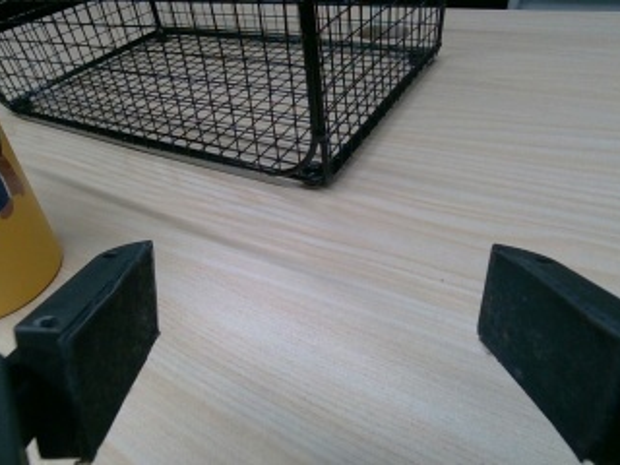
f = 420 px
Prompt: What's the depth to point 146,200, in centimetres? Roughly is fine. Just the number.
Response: 24

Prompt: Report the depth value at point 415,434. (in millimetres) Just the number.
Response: 135

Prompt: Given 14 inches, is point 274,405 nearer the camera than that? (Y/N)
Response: Y.

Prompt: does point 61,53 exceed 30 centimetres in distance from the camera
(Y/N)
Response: Y.

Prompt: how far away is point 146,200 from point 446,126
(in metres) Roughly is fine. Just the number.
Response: 0.19

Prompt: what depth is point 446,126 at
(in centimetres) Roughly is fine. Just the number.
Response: 27

